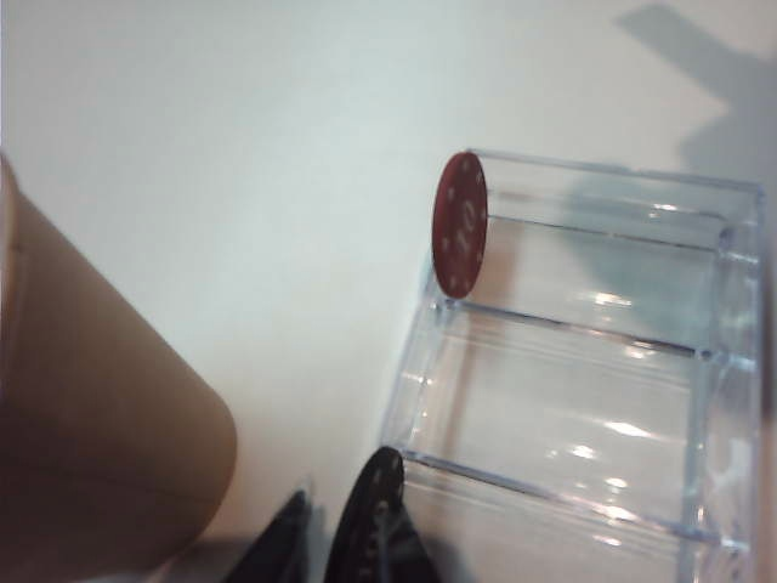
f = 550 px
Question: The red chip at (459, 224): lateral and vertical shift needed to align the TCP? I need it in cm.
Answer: 2 to the right, then 3 up

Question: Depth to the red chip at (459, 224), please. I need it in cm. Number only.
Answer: 14

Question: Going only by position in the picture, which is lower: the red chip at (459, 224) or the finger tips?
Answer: the finger tips

